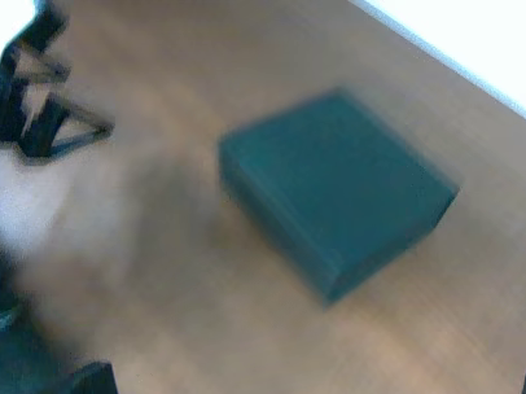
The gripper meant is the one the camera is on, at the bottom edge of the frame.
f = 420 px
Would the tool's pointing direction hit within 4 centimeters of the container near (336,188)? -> no
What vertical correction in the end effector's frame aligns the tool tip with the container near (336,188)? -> down by 2.7 inches
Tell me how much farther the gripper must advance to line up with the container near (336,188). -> ~13.4 inches
